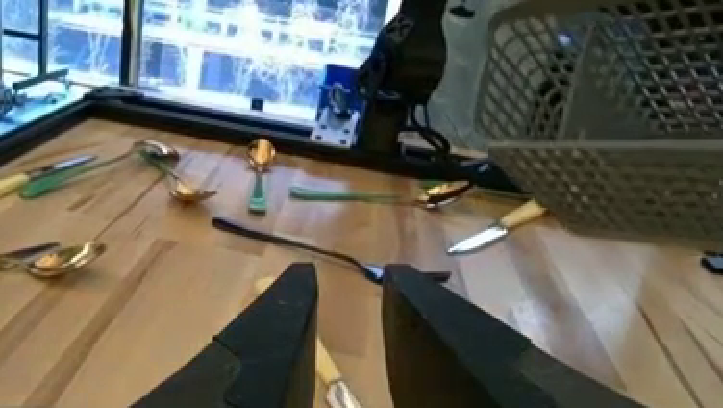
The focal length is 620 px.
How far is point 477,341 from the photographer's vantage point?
0.257 ft

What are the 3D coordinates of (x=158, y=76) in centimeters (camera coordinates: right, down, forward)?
(-115.7, -72.9, 340.8)

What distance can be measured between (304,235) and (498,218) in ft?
0.810

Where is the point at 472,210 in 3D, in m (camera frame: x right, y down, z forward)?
(0.121, 0.007, 0.722)

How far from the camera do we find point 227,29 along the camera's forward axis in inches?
131.73

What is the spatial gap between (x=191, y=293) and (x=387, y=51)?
0.403 metres

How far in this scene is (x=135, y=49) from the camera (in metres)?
3.348

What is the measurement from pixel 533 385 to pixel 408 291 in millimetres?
31

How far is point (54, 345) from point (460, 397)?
1.173 feet

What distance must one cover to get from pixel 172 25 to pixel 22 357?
328.4cm

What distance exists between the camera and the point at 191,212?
0.566 meters

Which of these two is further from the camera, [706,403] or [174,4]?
[174,4]

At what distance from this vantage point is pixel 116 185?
584 mm

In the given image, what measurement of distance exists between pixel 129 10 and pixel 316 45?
41.16 inches

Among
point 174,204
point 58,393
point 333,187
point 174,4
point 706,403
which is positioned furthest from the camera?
point 174,4

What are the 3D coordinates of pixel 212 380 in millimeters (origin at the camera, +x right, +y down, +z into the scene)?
(-16, 19, 65)

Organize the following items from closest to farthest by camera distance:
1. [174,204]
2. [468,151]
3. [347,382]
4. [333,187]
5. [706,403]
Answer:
1. [347,382]
2. [706,403]
3. [174,204]
4. [333,187]
5. [468,151]

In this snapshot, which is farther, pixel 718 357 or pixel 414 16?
pixel 414 16

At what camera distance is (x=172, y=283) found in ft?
1.473

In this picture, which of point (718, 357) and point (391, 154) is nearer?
point (718, 357)

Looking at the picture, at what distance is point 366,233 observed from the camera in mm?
601

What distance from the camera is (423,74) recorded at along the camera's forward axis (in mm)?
728

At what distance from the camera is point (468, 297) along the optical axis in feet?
1.745
